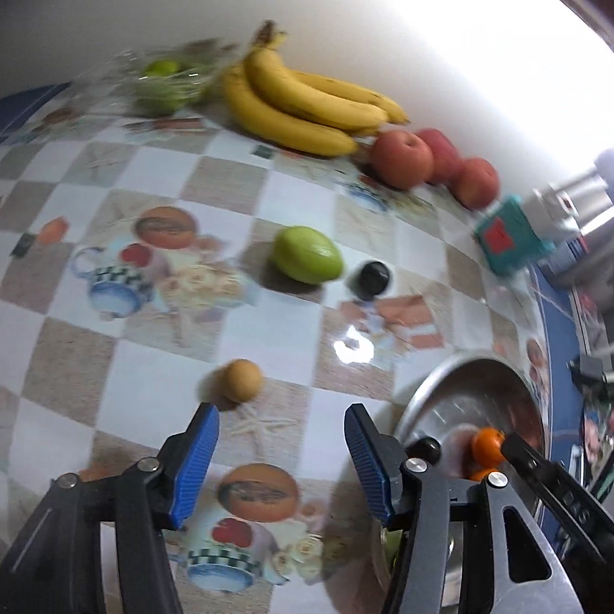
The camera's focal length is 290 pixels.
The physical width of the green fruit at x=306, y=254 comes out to 0.051 metres.
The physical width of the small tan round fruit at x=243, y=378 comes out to 0.022 metres.
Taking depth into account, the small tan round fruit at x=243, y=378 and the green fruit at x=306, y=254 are 0.091 metres apart.
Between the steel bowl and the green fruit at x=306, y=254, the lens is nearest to the green fruit.
